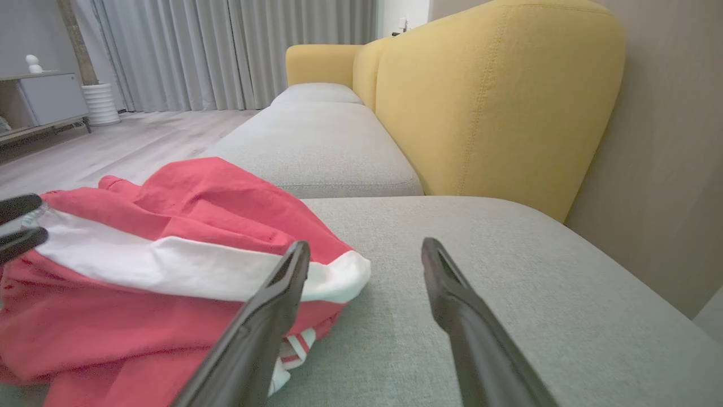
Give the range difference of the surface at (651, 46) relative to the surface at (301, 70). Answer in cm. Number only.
-207.6
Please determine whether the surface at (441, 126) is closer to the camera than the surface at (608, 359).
no
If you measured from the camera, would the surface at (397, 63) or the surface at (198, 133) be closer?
surface at (397, 63)
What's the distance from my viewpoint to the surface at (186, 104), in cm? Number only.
321.5
